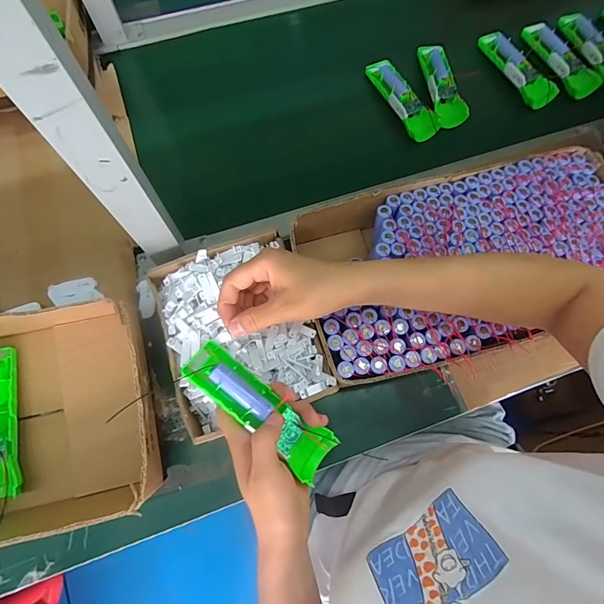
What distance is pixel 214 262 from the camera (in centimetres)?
43.7

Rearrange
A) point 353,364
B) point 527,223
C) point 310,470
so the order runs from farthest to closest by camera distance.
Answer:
1. point 527,223
2. point 353,364
3. point 310,470

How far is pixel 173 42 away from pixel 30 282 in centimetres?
49.6

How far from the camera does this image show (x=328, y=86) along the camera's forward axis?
64.7cm

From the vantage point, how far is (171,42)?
0.665 metres

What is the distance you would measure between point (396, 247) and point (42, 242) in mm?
487

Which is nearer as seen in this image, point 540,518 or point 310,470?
point 540,518

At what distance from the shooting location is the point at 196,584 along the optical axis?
1.041 m

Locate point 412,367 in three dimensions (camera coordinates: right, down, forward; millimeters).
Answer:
(120, 72, 400)

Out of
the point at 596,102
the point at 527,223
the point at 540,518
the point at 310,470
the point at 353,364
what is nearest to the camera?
the point at 540,518

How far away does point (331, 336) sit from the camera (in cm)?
41.0

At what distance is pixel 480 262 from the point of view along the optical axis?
33.2 cm

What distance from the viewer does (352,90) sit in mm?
626

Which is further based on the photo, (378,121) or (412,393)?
(378,121)

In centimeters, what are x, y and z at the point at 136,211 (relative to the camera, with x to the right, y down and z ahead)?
(-16.2, -8.9, 36.0)

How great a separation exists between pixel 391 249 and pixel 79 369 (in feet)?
1.327

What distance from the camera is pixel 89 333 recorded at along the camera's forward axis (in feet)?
1.497

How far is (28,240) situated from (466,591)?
0.625 metres

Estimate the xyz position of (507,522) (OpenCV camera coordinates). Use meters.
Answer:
(0.134, 0.144, 0.239)

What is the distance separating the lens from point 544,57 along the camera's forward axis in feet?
1.937

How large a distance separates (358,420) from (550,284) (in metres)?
0.265

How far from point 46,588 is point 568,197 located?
143.1 cm

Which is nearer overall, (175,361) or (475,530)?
(475,530)
